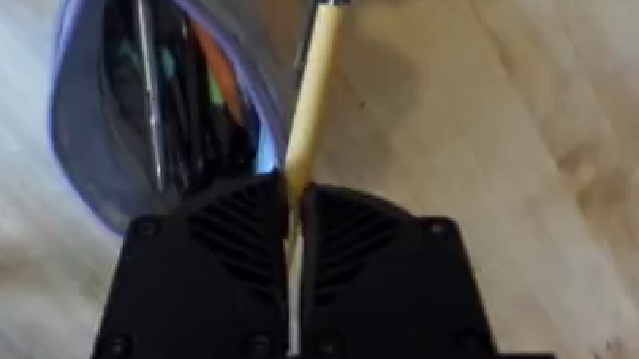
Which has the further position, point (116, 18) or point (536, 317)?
point (536, 317)

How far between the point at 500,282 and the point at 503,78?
161 millimetres

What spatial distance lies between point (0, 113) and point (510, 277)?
15.06 inches

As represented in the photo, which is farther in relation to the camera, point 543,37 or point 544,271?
point 544,271

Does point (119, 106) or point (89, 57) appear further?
point (119, 106)

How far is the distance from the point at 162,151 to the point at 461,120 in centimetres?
20.2

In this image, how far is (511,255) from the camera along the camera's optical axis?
0.450m

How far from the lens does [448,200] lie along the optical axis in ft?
1.396

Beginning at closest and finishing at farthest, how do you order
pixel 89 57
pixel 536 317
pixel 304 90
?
pixel 304 90
pixel 89 57
pixel 536 317

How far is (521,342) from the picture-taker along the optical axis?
19.00 inches

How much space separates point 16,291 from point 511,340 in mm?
382

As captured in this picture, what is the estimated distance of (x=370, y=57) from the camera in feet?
1.241

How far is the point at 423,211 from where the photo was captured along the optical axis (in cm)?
42.6

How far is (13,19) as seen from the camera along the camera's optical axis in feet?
1.118

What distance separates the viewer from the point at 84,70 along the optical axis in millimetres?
298

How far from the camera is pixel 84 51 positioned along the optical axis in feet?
0.956

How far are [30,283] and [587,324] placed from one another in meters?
0.432

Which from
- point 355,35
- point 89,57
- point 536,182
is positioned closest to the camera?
point 89,57

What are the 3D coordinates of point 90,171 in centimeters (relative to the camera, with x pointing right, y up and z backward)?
(-12.5, 0.4, -31.2)

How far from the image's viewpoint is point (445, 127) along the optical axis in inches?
15.89

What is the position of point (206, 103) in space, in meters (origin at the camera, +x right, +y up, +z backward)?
(-0.070, 0.047, -0.353)

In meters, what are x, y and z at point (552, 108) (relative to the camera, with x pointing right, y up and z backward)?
(0.161, 0.050, -0.409)
